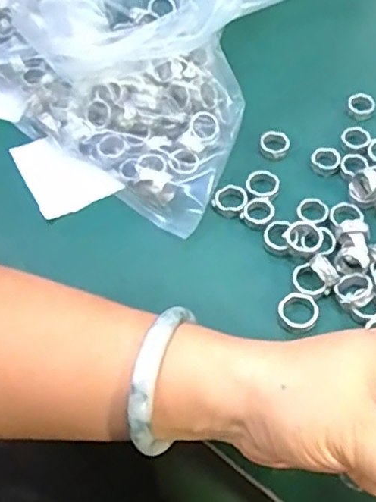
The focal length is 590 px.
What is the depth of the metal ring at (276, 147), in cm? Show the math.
Edge pixels: (259, 145), (290, 145)
True span: about 2.2 cm
Apparent span = 290 - 259 = 31 px
Distance = focal length * true span / apparent span = 590 * 2.2 / 31 = 41.9 cm
